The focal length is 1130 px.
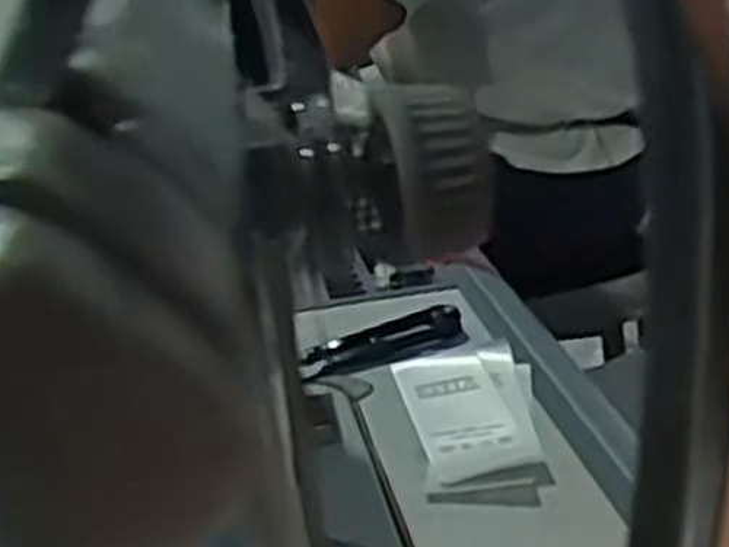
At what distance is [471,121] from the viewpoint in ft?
4.117

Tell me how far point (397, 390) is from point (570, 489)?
0.104 meters

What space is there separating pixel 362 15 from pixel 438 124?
0.563 feet

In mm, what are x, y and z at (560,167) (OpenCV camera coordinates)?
(225, -122, 1311)

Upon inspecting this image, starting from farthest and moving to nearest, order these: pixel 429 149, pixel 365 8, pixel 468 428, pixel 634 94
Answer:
pixel 634 94 → pixel 429 149 → pixel 365 8 → pixel 468 428

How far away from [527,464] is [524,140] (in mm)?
894

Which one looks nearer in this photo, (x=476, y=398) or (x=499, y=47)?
(x=476, y=398)

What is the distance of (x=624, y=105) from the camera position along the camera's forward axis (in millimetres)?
1340

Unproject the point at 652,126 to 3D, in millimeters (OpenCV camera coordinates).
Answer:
(341, -175, 1359)

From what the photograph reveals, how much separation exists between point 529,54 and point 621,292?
0.320 m

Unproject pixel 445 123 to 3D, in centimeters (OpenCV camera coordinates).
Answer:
(8.8, -16.4, 123.7)

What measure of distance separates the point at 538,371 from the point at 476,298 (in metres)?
0.083

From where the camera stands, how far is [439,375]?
1.669 feet

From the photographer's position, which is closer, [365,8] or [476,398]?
[476,398]

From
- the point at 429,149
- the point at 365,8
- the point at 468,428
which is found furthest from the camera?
the point at 429,149

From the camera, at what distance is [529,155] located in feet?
4.264

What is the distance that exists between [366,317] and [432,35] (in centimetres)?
68.4

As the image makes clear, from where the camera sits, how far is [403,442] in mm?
463

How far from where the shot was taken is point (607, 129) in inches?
50.70

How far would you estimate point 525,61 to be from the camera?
126.6 centimetres

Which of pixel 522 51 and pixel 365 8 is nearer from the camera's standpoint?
pixel 365 8

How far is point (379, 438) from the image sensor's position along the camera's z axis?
0.468 metres

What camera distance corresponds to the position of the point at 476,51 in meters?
1.231
